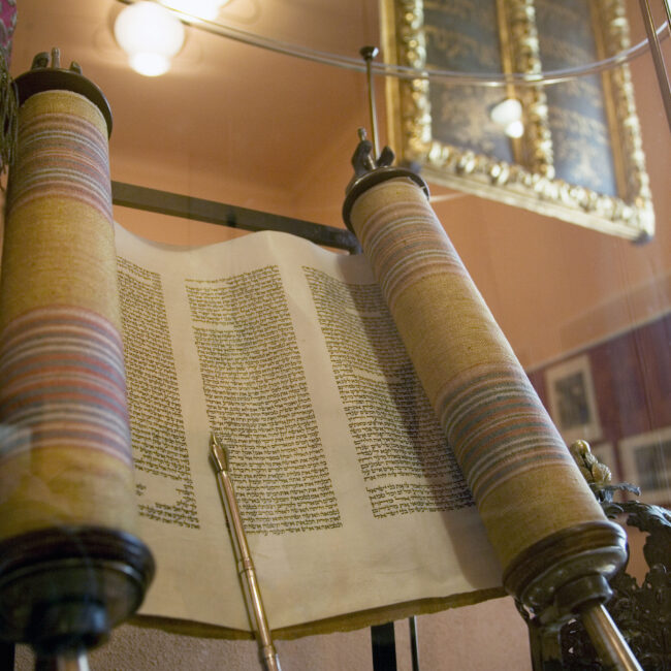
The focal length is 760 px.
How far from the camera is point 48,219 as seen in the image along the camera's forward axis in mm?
510

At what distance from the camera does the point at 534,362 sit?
119cm

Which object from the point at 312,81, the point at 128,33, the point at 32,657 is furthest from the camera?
the point at 312,81

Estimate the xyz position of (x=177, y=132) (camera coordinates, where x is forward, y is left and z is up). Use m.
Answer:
(1.17, 0.25, 0.31)

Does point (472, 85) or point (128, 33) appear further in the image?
point (472, 85)

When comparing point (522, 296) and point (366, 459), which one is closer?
point (366, 459)

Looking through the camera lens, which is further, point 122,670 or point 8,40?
point 122,670

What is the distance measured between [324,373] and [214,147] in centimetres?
69

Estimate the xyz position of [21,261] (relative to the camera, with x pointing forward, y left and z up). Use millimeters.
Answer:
(486, 202, 47)

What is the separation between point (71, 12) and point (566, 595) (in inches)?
40.6

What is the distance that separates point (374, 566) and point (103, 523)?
0.25 metres

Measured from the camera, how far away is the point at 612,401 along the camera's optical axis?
122 centimetres

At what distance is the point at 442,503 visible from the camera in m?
0.62

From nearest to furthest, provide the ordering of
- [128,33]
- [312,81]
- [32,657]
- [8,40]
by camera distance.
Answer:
[8,40]
[32,657]
[128,33]
[312,81]

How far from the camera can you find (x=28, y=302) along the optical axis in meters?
0.46

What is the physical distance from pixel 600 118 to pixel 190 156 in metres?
0.98

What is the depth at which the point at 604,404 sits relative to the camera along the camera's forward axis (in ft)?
4.04

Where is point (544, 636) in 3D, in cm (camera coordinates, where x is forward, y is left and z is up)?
(62, -17, -25)

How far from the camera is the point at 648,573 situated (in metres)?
0.68

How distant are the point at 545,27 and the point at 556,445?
4.79ft

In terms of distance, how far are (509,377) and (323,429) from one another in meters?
0.16

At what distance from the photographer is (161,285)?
688mm

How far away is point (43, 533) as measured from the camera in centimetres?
36
